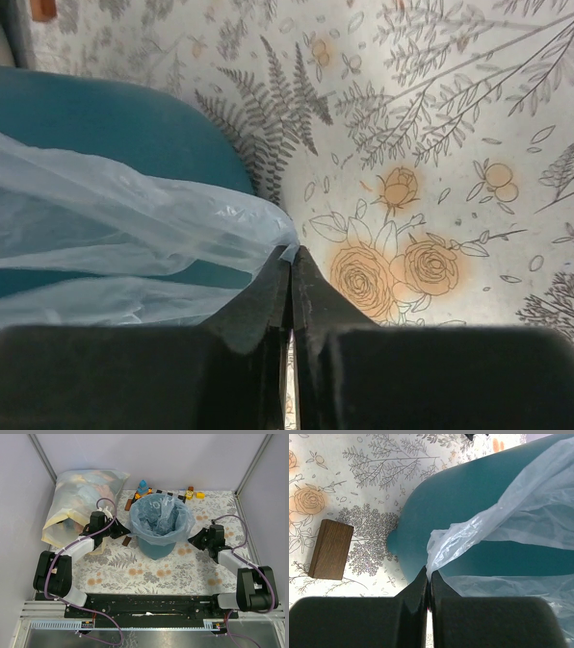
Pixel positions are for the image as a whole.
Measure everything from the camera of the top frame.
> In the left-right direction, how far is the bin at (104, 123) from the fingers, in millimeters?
Probably 87 mm left.
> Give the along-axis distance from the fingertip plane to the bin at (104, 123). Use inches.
Around 3 in forward.
